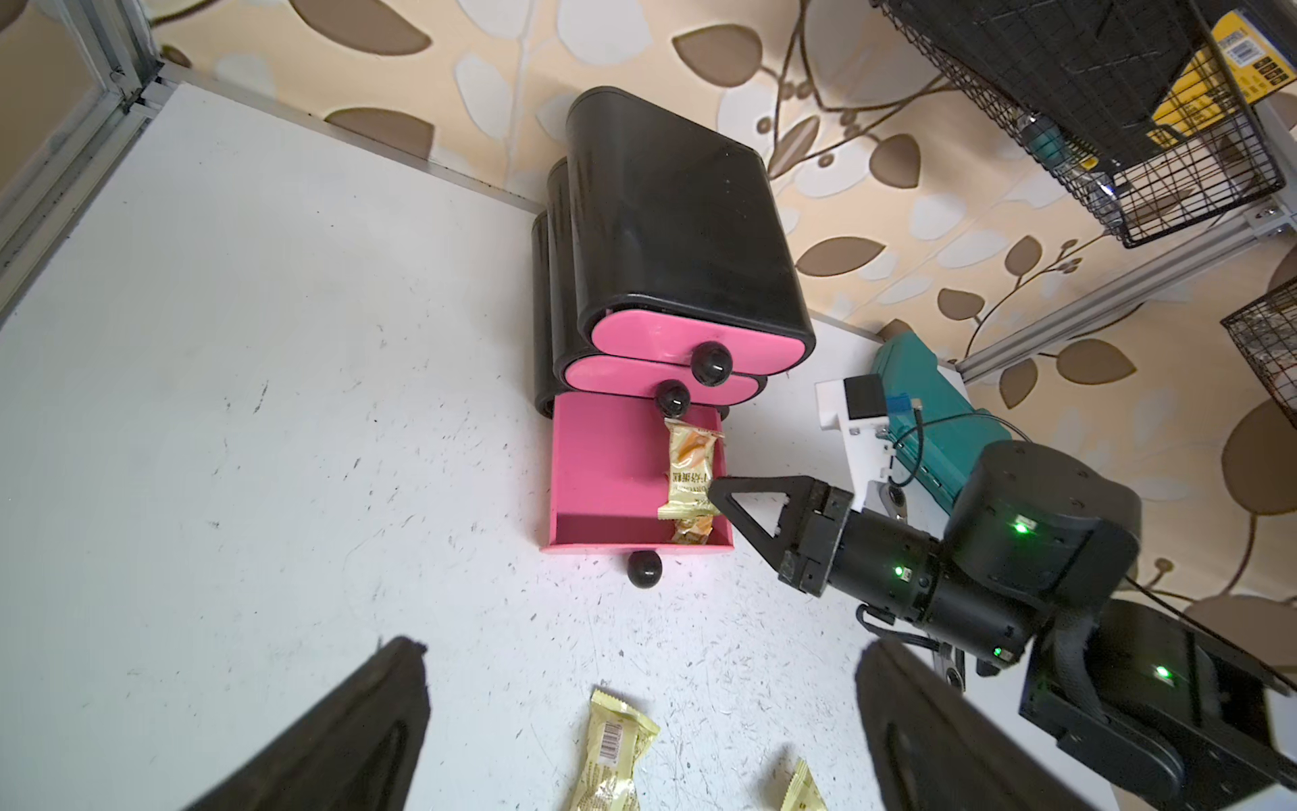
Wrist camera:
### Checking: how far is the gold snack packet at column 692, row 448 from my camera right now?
Roughly 40.0 centimeters

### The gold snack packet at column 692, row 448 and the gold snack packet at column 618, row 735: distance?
Roughly 21.0 centimeters

